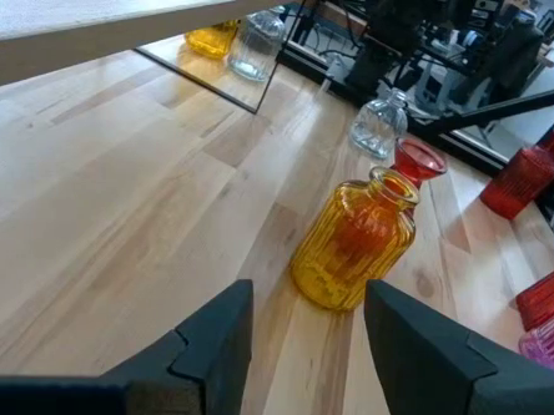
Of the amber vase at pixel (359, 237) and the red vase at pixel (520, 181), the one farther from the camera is the red vase.
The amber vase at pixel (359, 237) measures 5.7 cm across.
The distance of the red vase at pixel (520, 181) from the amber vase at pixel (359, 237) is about 41.7 cm.
